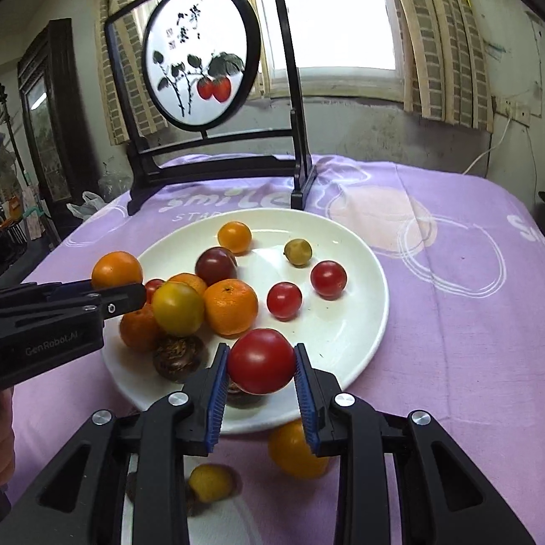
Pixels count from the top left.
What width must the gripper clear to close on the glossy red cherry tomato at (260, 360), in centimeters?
approx. 3.0 cm
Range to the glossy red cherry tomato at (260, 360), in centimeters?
approx. 10.4 cm
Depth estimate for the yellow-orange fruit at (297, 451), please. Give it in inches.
approx. 4.6 in
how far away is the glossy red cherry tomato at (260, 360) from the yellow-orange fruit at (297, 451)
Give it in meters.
approx. 0.062 m
